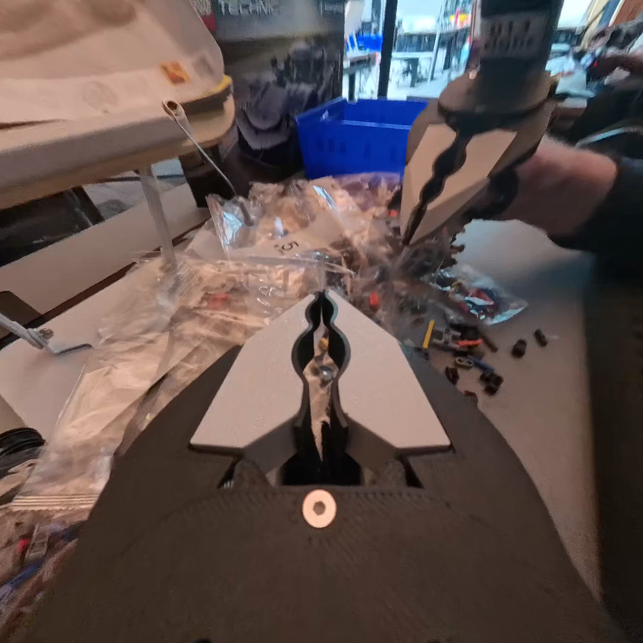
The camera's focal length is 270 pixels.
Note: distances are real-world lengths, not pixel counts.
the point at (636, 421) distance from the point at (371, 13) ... 5508 mm
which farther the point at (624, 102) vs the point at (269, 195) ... the point at (624, 102)
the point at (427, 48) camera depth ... 4358 mm
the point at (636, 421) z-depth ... 186 mm
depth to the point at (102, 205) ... 2102 mm
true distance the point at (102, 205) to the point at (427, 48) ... 5395 mm
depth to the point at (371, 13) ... 3664 mm
